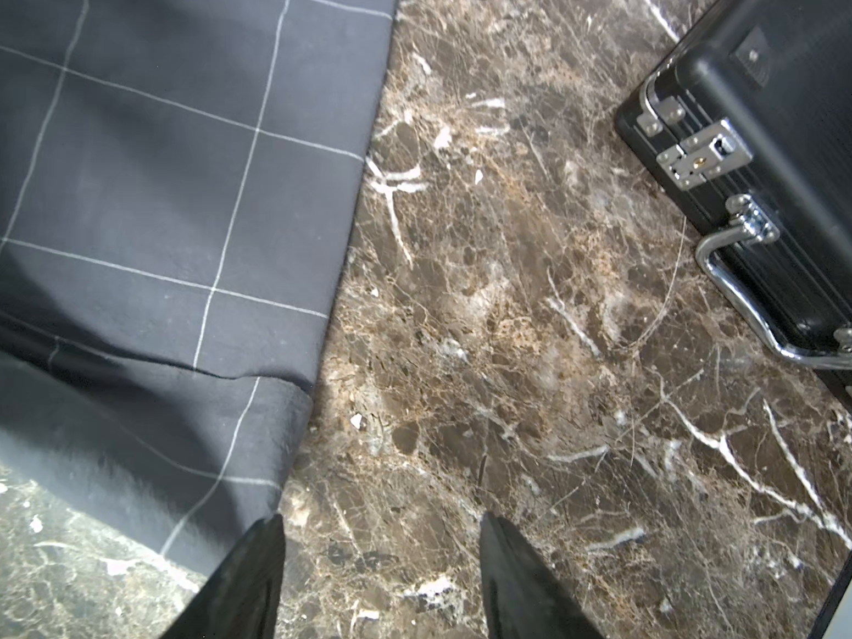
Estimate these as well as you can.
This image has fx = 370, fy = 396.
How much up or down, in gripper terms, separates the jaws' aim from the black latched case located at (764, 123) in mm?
88 mm up.
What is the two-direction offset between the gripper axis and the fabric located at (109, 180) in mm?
141 mm to the left / 63 mm up.
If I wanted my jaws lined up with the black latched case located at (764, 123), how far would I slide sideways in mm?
205 mm to the right.
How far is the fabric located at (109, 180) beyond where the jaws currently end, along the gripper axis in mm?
Approx. 138 mm.
